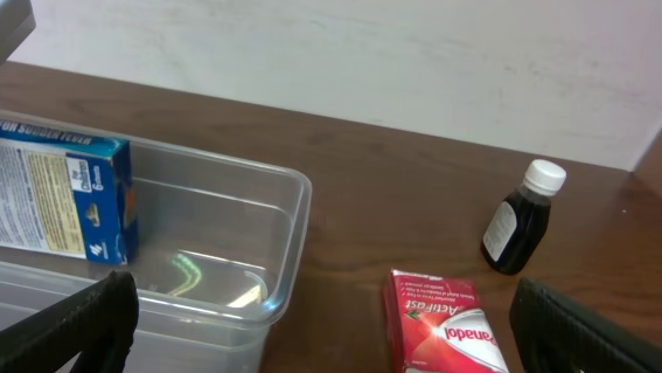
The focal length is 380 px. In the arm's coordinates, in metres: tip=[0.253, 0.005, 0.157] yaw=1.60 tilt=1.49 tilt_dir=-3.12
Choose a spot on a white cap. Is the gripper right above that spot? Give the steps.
White cap: pixel (545, 174)
Spot straight below the gripper: below the picture
Offset right in the picture ≈ 0.200 m
Offset up in the picture ≈ 0.218 m
Picture right, in the arm's axes = (cos(yaw), sin(yaw)) = (cos(1.60), sin(1.60)) = (-0.029, 1.000)
Picture up, in the arm's axes = (-sin(yaw), cos(yaw)) = (-1.000, -0.029)
Move = offset right · picture right + offset up · picture up = 0.200 · (-0.029, 1.000) + 0.218 · (-1.000, -0.029) = (-0.224, 0.194) m
Target = tip + move = (0.253, 0.005) + (-0.224, 0.194) = (0.029, 0.199) m
Length of the move = √((-0.224)² + 0.194²) = 0.296 m
Lined up (within 0.02 m)? 0.296 ≥ 0.02, so no
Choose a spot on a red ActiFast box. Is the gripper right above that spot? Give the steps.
Red ActiFast box: pixel (441, 342)
Spot straight below the gripper: below the picture
Offset right in the picture ≈ 0.095 m
Offset up in the picture ≈ 0.095 m
Picture right, in the arm's axes = (cos(yaw), sin(yaw)) = (cos(1.60), sin(1.60)) = (-0.029, 1.000)
Picture up, in the arm's axes = (-sin(yaw), cos(yaw)) = (-1.000, -0.029)
Move = offset right · picture right + offset up · picture up = 0.095 · (-0.029, 1.000) + 0.095 · (-1.000, -0.029) = (-0.098, 0.092) m
Target = tip + move = (0.253, 0.005) + (-0.098, 0.092) = (0.155, 0.097) m
Length of the move = √((-0.098)² + 0.092²) = 0.134 m
Lined up (within 0.02 m)? 0.134 ≥ 0.02, so no
